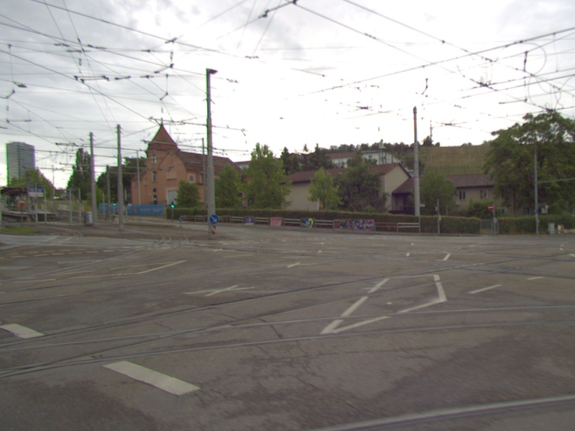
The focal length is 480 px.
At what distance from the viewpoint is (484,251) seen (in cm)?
1326

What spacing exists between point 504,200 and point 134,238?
6194cm

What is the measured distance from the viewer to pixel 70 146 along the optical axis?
4999 centimetres

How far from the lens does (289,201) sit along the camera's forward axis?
180 feet

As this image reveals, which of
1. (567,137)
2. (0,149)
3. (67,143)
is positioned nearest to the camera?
(67,143)

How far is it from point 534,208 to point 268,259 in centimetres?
5237

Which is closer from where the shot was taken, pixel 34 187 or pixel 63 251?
pixel 63 251

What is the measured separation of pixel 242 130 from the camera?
32963mm

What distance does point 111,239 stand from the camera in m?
15.0

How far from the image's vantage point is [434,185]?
5122cm

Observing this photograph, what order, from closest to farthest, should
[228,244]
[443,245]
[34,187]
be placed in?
[228,244]
[443,245]
[34,187]

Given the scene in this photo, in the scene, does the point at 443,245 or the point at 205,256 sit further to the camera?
the point at 443,245

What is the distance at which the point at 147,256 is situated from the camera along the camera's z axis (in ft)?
33.5

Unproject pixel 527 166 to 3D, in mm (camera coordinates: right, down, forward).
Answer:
(30610, -6166, 58982)

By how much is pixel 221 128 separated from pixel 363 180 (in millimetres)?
40024

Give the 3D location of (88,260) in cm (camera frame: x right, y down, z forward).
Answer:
(-367, 83, 960)

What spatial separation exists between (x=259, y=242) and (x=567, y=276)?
28.1 ft

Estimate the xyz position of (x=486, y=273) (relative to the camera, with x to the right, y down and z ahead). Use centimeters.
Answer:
(353, 100, 823)

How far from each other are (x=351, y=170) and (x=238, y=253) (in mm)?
57608

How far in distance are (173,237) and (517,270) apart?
10684 millimetres

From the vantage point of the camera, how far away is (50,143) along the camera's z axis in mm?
49039

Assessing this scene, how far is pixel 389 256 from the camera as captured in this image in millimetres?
11104

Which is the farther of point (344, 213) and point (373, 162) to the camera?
point (373, 162)
